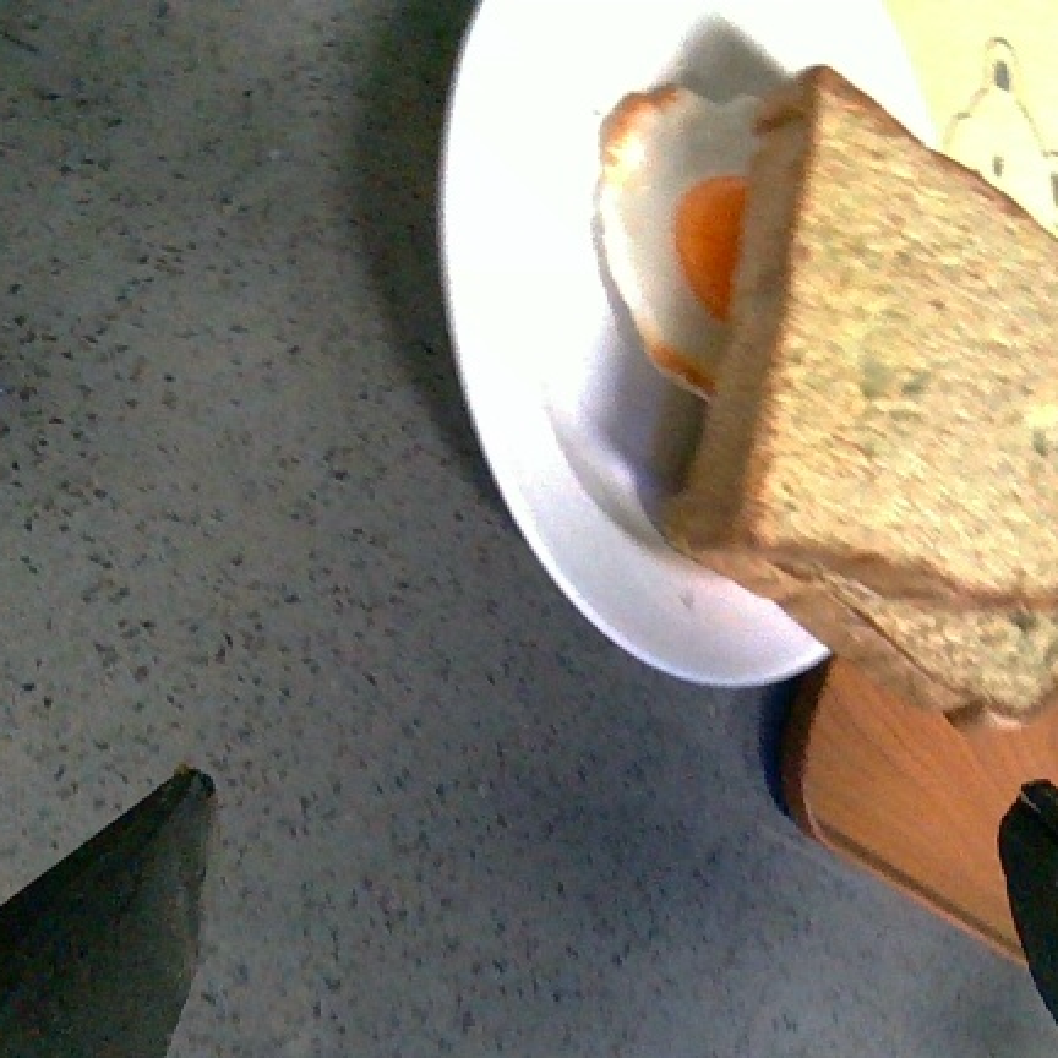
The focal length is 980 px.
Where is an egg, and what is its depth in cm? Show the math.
Pixel: (696, 233)
Edge pixels: (648, 353), (686, 88)
Size in pixels = sqrt((686 - 648)^2 + (353 - 88)^2) = 268 px
Physical size: about 7.1 cm
Depth = focal length * physical size / size in pixels = 980 * 7.1 / 268 = 26.0 cm
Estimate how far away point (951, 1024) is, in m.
0.393
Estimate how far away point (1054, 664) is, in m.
0.292
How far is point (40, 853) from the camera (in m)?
0.170
